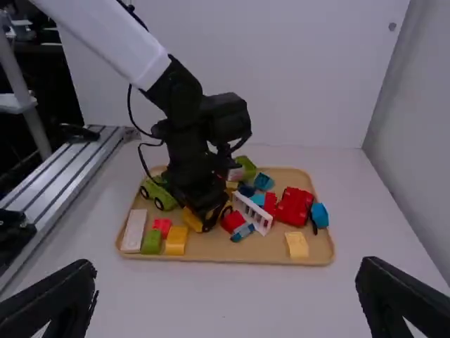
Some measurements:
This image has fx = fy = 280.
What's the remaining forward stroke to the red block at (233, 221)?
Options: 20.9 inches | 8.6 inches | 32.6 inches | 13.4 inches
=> 13.4 inches
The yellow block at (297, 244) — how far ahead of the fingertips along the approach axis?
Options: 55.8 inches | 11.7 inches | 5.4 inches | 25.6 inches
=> 11.7 inches
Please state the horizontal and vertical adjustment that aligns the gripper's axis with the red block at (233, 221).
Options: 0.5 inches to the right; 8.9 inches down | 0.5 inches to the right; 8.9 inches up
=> 0.5 inches to the right; 8.9 inches down
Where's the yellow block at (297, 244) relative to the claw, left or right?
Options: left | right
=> right
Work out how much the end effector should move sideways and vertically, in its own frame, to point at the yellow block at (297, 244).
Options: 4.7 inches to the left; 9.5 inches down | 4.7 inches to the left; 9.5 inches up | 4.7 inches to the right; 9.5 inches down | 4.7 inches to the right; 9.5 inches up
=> 4.7 inches to the right; 9.5 inches down
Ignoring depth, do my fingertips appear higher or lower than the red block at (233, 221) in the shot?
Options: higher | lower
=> lower
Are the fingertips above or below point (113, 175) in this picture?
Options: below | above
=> below
